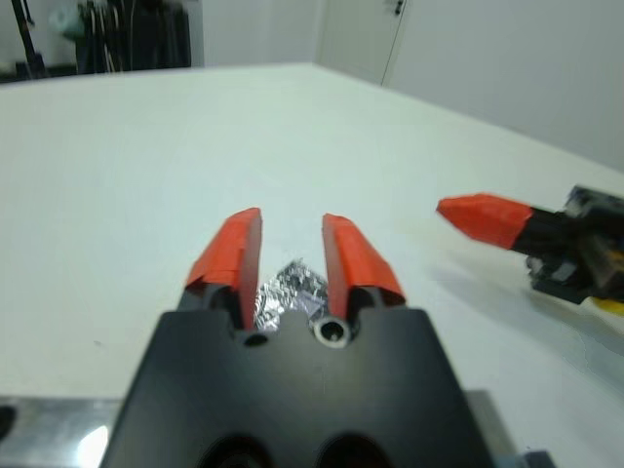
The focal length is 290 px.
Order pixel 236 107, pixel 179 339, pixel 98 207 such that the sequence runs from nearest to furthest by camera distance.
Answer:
pixel 179 339, pixel 98 207, pixel 236 107

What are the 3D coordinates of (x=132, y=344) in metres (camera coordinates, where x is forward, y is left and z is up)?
(0.155, 0.086, -0.052)

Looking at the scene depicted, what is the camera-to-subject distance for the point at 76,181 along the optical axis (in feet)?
0.856

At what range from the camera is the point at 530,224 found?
20.0cm

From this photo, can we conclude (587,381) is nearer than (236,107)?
Yes

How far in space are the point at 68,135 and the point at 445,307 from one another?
0.418m

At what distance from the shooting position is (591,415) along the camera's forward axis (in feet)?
0.519

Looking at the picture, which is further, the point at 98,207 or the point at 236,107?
the point at 236,107

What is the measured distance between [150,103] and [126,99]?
38 mm

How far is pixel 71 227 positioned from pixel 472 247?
33.3cm

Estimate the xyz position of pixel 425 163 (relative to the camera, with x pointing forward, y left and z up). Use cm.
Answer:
(40.7, -18.2, 11.5)

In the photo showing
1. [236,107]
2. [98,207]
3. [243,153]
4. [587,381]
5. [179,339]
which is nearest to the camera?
[179,339]

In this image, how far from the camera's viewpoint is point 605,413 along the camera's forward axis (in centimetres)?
16.0

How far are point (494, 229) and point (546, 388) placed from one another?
0.105 metres

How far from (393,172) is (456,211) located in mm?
162

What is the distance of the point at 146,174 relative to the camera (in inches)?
11.34

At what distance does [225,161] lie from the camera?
1.085ft

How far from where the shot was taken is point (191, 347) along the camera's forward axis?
54mm

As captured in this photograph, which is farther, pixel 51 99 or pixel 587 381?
pixel 51 99

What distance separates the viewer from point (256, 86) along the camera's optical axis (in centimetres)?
60.1

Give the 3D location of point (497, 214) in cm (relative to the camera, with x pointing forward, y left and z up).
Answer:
(20.8, -14.4, 2.2)

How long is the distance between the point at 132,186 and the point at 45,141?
0.140m

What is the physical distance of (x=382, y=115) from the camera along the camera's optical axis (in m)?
0.561
